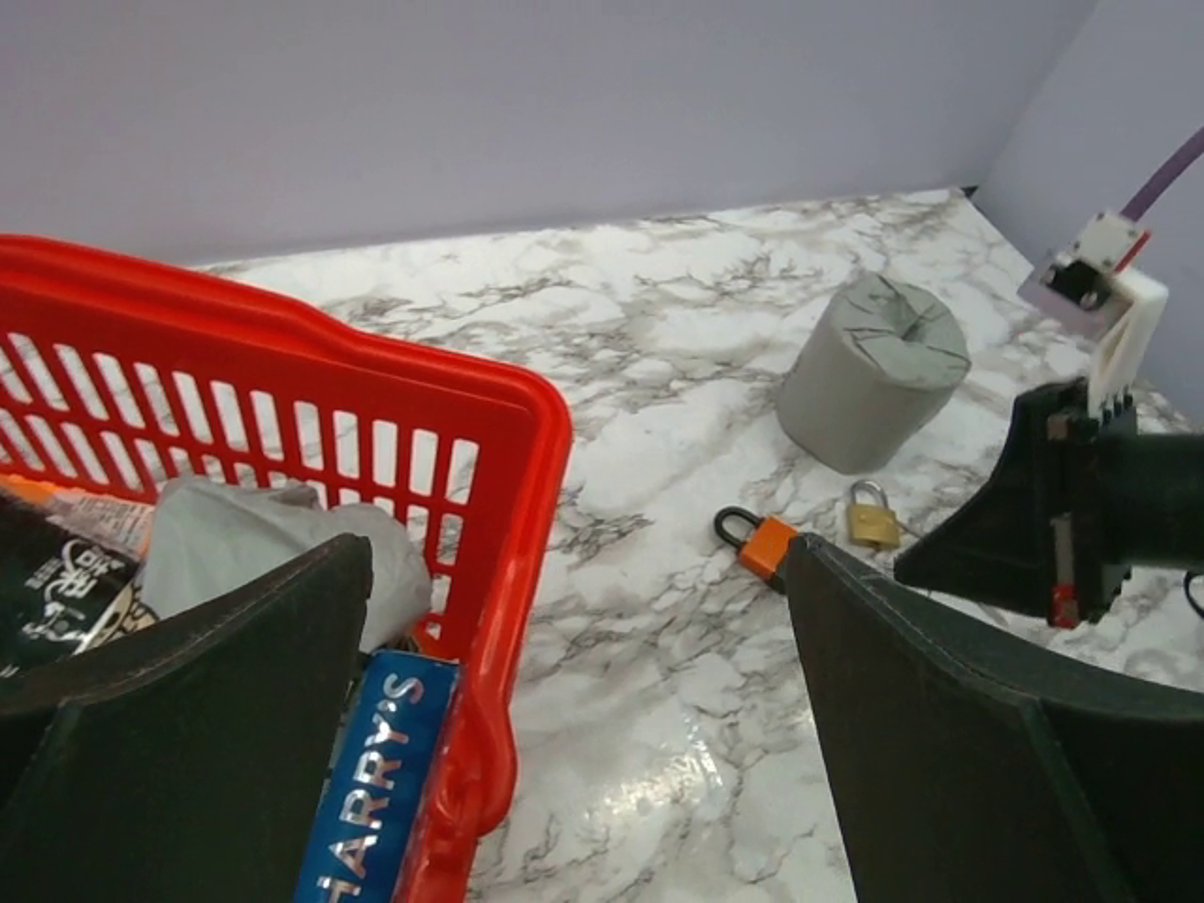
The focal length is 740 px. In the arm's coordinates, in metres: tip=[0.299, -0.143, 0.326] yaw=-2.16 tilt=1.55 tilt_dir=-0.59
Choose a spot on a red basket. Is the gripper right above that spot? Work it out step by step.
Red basket: pixel (277, 396)
Where the gripper would land: (498, 856)
Error right in the picture: about -0.105 m
Error up in the picture: about 0.117 m
Picture right, in the arm's axes = (cos(yaw), sin(yaw)) = (cos(-2.16), sin(-2.16)) = (-0.556, -0.831)
Picture up, in the arm's axes = (-sin(yaw), cos(yaw)) = (0.831, -0.556)
Move = error right * picture right + error up * picture up = -0.105 * (-0.556, -0.831) + 0.117 * (0.831, -0.556) = (0.156, 0.022) m
Goal = tip + move = (0.299, -0.143) + (0.156, 0.022) = (0.455, -0.121) m
Length of the move = sqrt(0.156^2 + 0.022^2) = 0.158 m
Lined up (within 0.02 m)? 0.158 >= 0.02, so no
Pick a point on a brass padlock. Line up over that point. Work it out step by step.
Brass padlock: pixel (871, 522)
Where the gripper would land: (498, 856)
Error right in the picture: about 0.256 m
Error up in the picture: about 0.227 m
Picture right, in the arm's axes = (cos(yaw), sin(yaw)) = (cos(-2.16), sin(-2.16)) = (-0.556, -0.831)
Picture up, in the arm's axes = (-sin(yaw), cos(yaw)) = (0.831, -0.556)
Move = error right * picture right + error up * picture up = 0.256 * (-0.556, -0.831) + 0.227 * (0.831, -0.556) = (0.046, -0.339) m
Goal = tip + move = (0.299, -0.143) + (0.046, -0.339) = (0.345, -0.482) m
Length of the move = sqrt(0.046^2 + (-0.339)^2) = 0.342 m
Lined up before moving (within 0.02 m)? 0.342 >= 0.02, so no
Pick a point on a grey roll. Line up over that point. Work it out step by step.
Grey roll: pixel (885, 358)
Where the gripper would land: (498, 856)
Error right in the picture: about 0.230 m
Error up in the picture: about 0.287 m
Picture right, in the arm's axes = (cos(yaw), sin(yaw)) = (cos(-2.16), sin(-2.16)) = (-0.556, -0.831)
Picture up, in the arm's axes = (-sin(yaw), cos(yaw)) = (0.831, -0.556)
Move = error right * picture right + error up * picture up = 0.230 * (-0.556, -0.831) + 0.287 * (0.831, -0.556) = (0.111, -0.351) m
Goal = tip + move = (0.299, -0.143) + (0.111, -0.351) = (0.410, -0.494) m
Length of the move = sqrt(0.111^2 + (-0.351)^2) = 0.368 m
Lined up before moving (within 0.02 m)? 0.368 >= 0.02, so no
